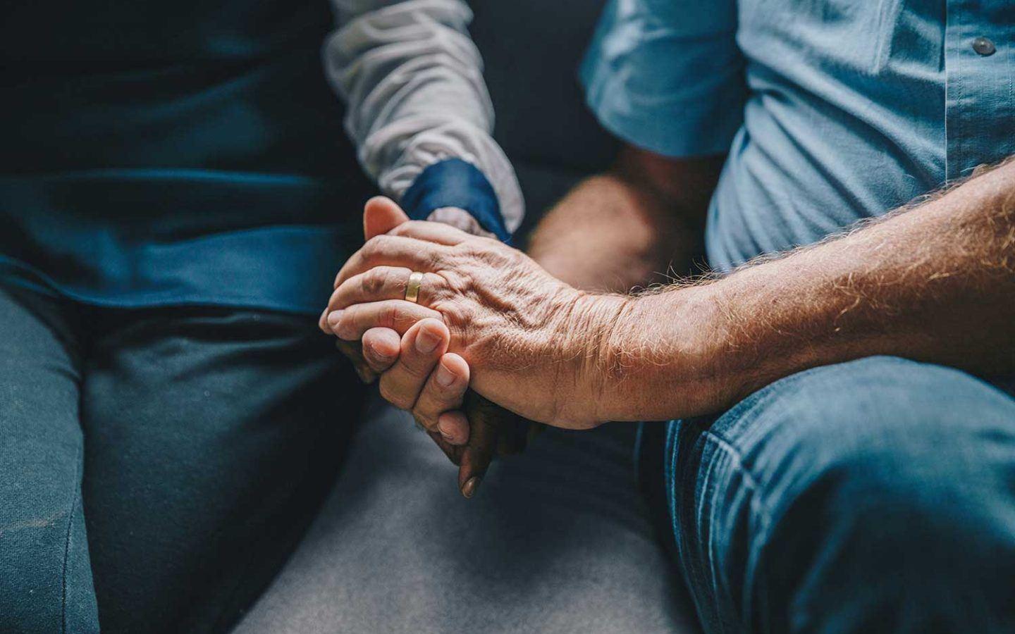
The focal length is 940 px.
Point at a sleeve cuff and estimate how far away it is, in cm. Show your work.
Location: (456, 195)
Opposite edges: (413, 182), (502, 215)
Span in the image = √((502 − 413)² + (215 − 182)²) = 95 px
Real span ≈ 5.8 cm
Depth = focal length × real span ÷ span in the image = 940 × 5.8 ÷ 95 = 57.4 cm
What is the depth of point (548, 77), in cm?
72.9
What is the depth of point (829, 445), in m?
0.366
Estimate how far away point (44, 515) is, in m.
0.461
